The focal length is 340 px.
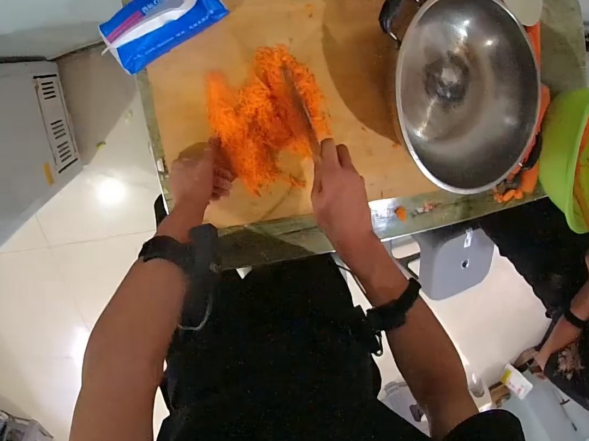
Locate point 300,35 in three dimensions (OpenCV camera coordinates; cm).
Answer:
(2.0, -29.9, 48.9)

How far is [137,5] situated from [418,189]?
61.4 centimetres

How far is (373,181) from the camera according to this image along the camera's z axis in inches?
25.16

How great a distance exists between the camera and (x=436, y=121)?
608 mm

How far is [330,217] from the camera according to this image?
45.5cm

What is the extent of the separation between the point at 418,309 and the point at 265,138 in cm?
35.5

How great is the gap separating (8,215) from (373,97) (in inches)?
41.96

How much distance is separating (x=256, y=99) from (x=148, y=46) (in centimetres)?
18.4

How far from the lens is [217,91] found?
487 mm

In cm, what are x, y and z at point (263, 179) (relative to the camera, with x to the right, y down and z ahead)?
(-5.6, -7.4, 60.2)

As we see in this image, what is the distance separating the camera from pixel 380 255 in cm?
44.5

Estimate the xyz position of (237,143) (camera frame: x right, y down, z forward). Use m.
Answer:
(-0.091, -0.124, 0.524)

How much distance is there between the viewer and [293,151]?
0.565 m

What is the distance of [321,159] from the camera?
0.465m

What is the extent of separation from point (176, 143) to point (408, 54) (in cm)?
43.8

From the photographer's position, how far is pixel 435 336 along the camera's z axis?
40.5cm

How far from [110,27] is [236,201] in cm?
38.4

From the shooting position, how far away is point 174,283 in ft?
1.130
